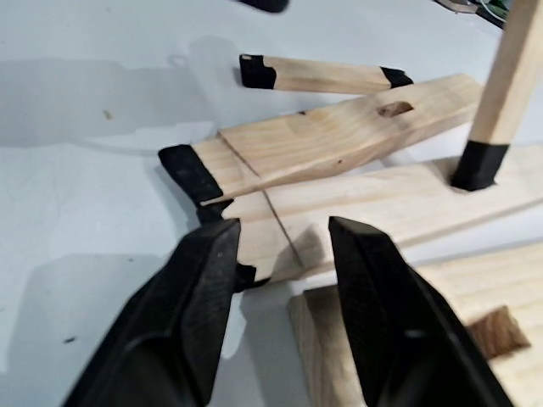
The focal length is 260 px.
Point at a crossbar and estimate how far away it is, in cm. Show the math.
Position in the image: (496, 77)
Opposite edges: (485, 89), (527, 103)
Apparent size = √((527 − 485)² + (103 − 89)²) = 44 px
True size ≈ 2.0 cm
Depth = focal length × true size ÷ apparent size = 260 × 2.0 ÷ 44 = 11.8 cm
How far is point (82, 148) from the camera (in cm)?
13.6
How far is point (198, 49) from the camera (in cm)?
20.8
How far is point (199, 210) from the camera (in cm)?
11.5
